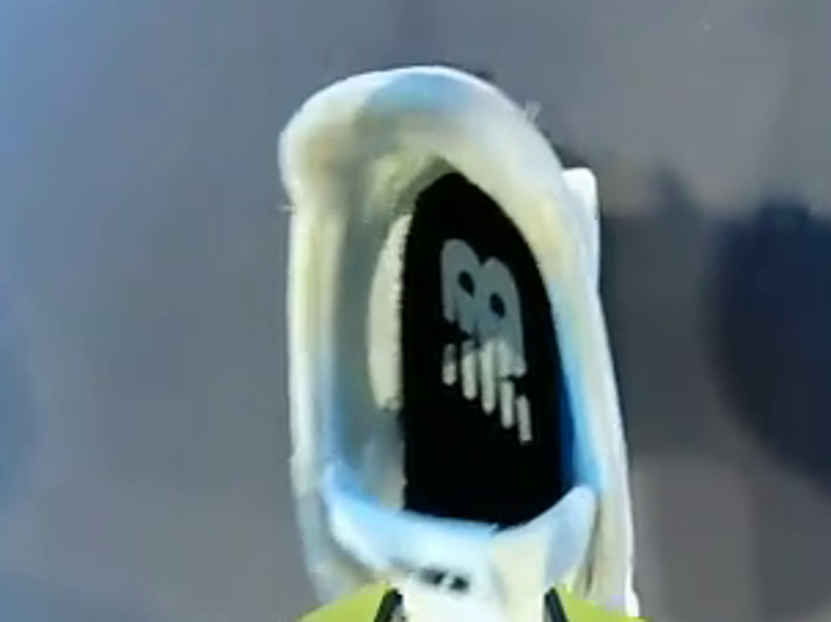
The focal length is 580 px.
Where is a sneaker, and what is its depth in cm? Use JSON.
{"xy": [458, 463], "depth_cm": 17.8}
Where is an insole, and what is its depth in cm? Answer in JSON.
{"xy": [482, 386], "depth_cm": 17.3}
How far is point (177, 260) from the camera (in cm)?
22.1
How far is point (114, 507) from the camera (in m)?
0.243
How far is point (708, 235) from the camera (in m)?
0.201
